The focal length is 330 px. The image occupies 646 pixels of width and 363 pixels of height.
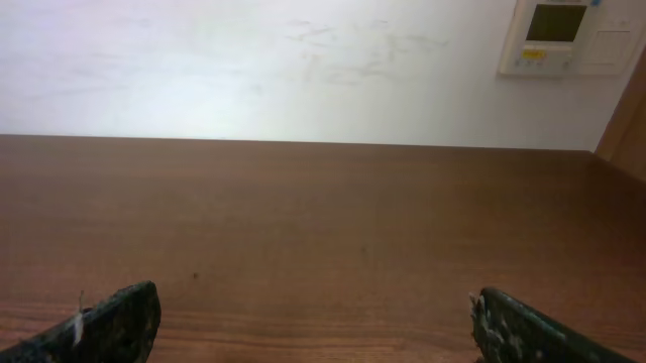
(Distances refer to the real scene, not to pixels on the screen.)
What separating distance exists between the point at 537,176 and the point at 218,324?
537mm

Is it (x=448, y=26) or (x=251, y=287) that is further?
(x=448, y=26)

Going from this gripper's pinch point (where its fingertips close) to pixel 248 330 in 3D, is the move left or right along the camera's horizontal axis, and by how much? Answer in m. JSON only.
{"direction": "left", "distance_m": 0.060}

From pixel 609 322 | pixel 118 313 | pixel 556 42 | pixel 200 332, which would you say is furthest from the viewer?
pixel 556 42

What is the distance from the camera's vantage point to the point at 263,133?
62.2 centimetres

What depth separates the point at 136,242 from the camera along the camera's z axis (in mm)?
366

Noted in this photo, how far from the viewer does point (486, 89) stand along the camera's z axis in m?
0.585

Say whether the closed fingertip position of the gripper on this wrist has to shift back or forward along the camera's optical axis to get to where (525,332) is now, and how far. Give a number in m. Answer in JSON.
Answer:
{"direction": "back", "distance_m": 0.022}

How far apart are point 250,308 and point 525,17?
0.577 m

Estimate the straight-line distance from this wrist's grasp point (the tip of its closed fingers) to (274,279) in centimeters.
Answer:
24.4

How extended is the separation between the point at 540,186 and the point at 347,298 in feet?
1.304

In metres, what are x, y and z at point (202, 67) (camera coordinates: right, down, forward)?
(-0.202, -0.195, 0.559)

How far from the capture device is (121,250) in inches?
13.92

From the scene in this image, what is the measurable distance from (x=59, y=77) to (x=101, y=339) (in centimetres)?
67.3

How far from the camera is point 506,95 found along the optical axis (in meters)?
0.591

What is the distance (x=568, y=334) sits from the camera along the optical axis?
0.065 m

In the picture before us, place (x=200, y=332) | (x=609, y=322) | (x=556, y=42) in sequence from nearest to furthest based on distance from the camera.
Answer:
(x=200, y=332) < (x=609, y=322) < (x=556, y=42)

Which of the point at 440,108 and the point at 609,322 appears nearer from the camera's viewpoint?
the point at 609,322

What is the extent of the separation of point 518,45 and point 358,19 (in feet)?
0.873

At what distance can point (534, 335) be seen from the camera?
0.228 ft

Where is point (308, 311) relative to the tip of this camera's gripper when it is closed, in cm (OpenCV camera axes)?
(-1.1, 8.3, 20.0)

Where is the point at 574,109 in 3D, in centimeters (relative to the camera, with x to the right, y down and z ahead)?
(47.5, -13.4, 60.6)

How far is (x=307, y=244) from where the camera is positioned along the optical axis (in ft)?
1.224

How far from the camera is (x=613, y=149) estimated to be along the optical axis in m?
0.610

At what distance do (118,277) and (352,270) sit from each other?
0.233m

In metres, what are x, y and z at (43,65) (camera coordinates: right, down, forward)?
(-0.470, -0.197, 0.551)

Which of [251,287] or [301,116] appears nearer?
[251,287]
